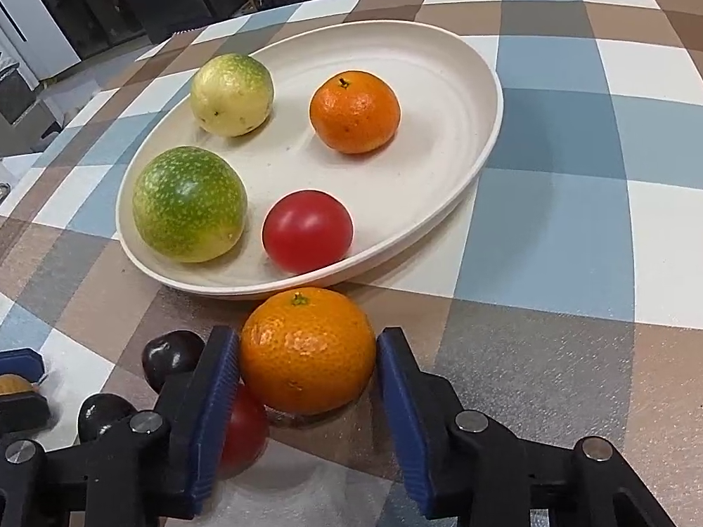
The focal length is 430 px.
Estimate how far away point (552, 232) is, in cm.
13.9
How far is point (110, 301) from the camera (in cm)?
20.6
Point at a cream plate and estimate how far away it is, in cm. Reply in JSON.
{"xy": [397, 192], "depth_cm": 17.7}
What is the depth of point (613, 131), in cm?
15.5
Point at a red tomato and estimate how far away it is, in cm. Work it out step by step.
Position in the image: (307, 230)
Edge pixels: (264, 244), (350, 216)
Apparent span = sqrt((350 - 264)^2 + (244 - 216)^2) = 90 px
Physical span: about 3.2 cm
Depth = focal length * physical span / apparent span = 430 * 3.2 / 90 = 15.3 cm
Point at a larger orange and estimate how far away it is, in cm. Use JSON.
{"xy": [307, 344], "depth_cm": 10.9}
